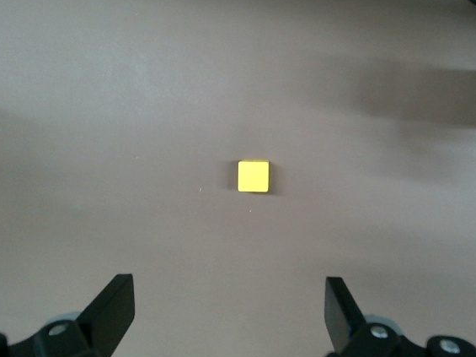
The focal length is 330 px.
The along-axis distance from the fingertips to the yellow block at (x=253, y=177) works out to 372 mm.
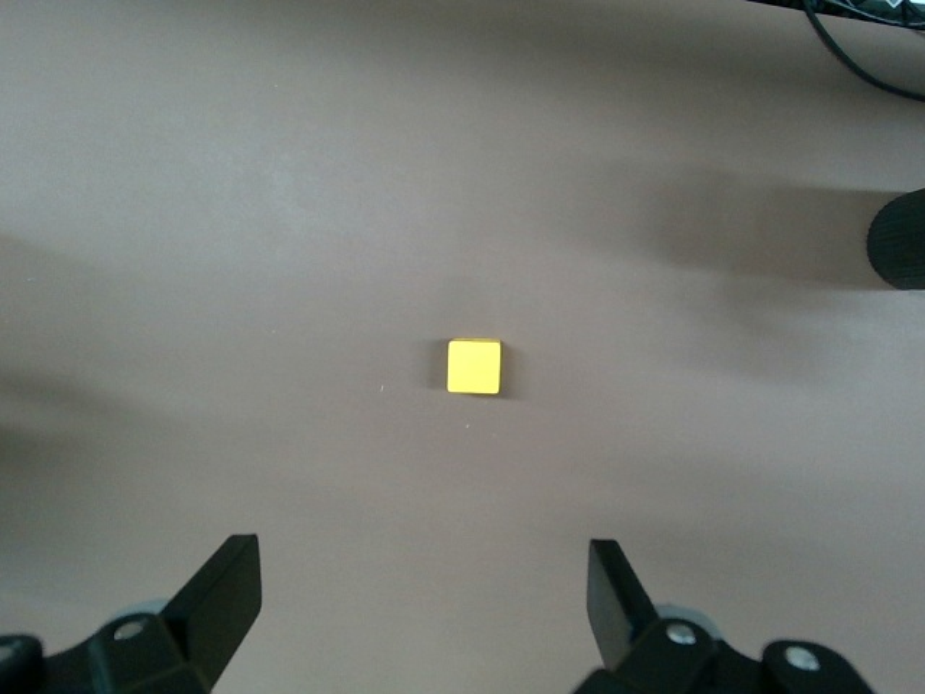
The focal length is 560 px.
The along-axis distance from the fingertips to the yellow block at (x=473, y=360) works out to 371 mm.
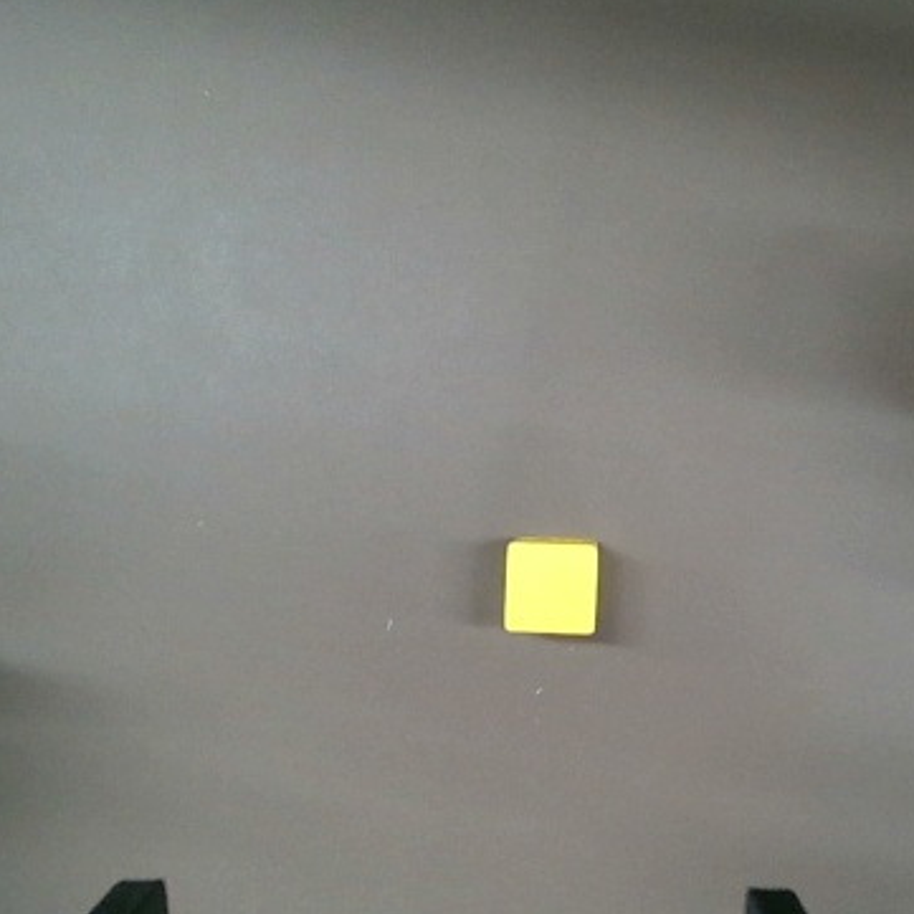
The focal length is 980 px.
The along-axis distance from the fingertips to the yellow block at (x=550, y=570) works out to 371 mm.
